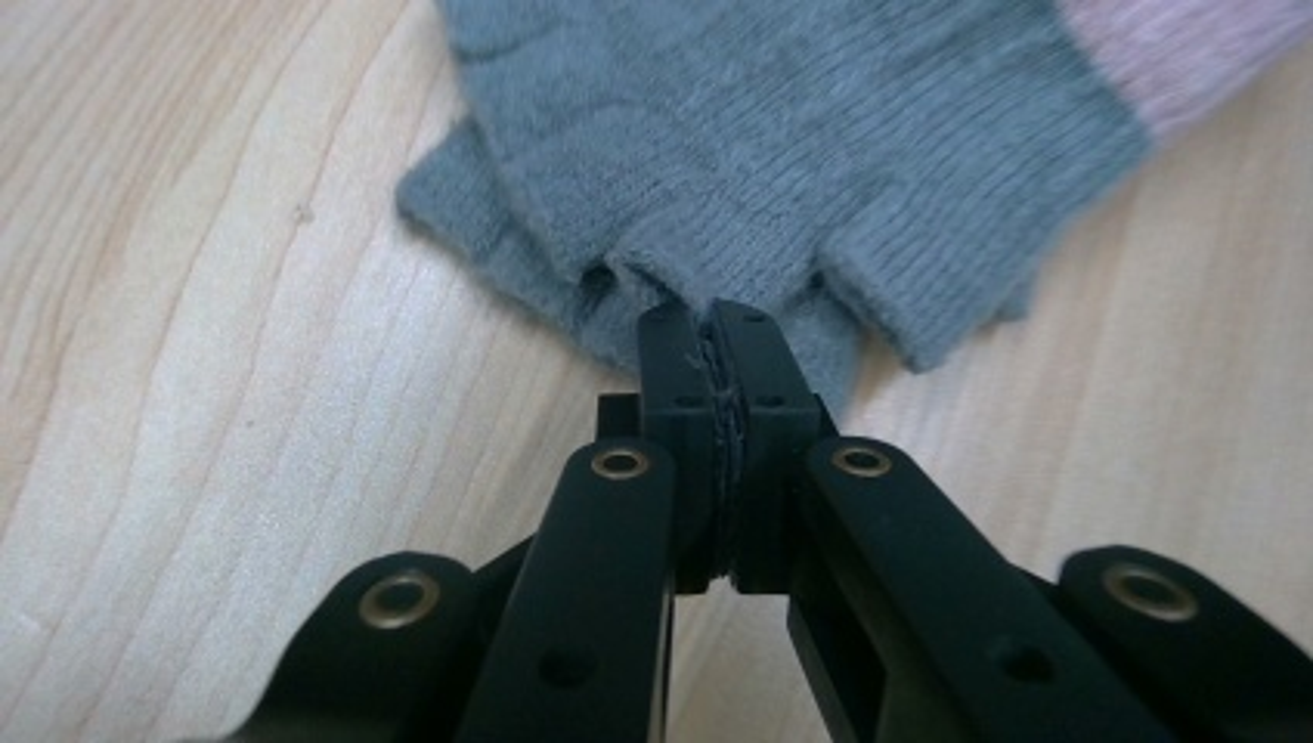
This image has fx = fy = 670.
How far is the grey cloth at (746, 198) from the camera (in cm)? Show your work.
Actual size ~ 12.9 cm
Opposite edges: (401, 198), (1091, 198)
Size in pixels = 1091 - 401 = 690 px
Depth = focal length * actual size / size in pixels = 670 * 12.9 / 690 = 12.5 cm
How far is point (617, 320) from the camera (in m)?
0.112
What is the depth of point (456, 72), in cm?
13.9
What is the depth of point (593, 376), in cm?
11.9
